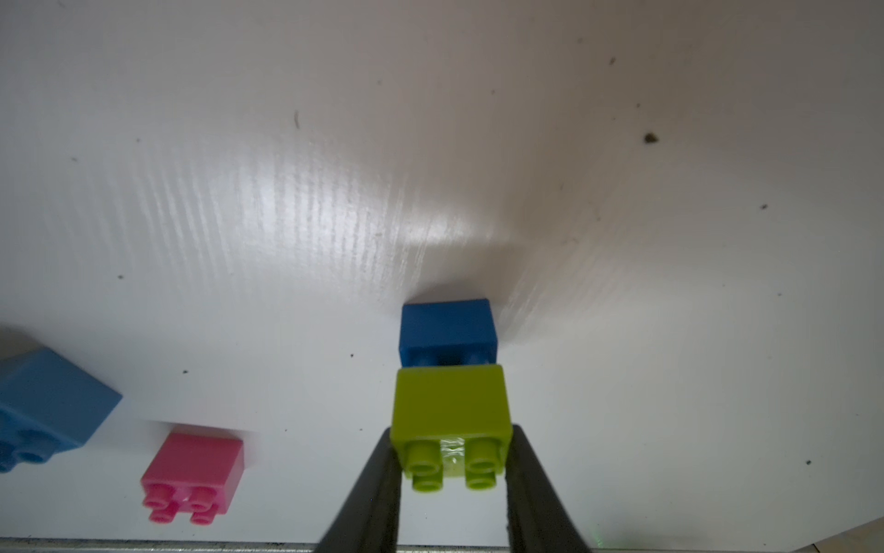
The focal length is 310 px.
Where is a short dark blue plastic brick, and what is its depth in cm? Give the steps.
Position in the image: (448, 330)
Edges: (399, 336), (495, 331)
Apparent size = √((495 − 399)² + (336 − 331)²) = 96 px
Physical size ≈ 3.2 cm
Depth = focal length × physical size / apparent size = 310 × 3.2 / 96 = 10.3 cm
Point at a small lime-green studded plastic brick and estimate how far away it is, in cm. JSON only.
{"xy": [449, 407], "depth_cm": 8.4}
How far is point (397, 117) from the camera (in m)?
0.079
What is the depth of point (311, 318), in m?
0.112
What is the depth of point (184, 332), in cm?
11.0
